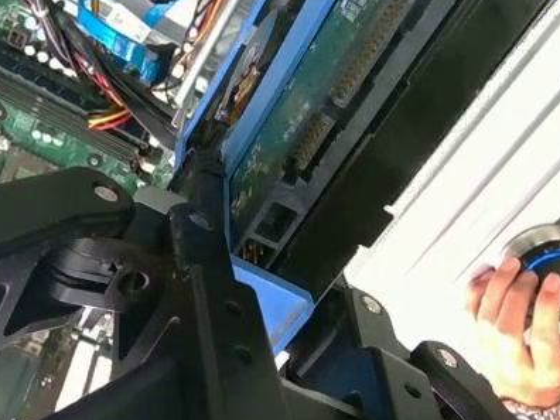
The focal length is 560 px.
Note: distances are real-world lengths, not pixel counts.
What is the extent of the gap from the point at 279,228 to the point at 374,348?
0.032 m

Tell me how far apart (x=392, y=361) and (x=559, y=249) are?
417mm

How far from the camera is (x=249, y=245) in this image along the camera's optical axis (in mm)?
123

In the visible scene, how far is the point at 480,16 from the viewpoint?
0.326 feet

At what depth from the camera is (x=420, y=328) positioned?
1.737 feet

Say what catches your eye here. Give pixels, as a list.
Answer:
- loose blue flat wire (95,24)

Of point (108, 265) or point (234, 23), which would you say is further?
point (234, 23)

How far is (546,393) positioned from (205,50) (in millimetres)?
411

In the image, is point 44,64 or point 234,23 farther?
point 44,64

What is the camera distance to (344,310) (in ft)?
0.399

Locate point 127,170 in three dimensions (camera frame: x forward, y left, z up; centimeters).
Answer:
(41.0, 11.3, 2.9)

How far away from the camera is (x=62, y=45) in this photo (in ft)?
1.028

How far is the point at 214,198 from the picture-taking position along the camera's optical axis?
0.130 metres

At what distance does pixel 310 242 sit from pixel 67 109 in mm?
301

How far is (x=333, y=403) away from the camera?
9.2 cm

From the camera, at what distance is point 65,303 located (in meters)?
0.099

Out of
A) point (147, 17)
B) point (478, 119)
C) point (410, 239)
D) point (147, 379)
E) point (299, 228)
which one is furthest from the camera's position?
point (410, 239)

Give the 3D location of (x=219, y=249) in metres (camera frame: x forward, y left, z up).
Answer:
(0.109, 0.012, -0.008)
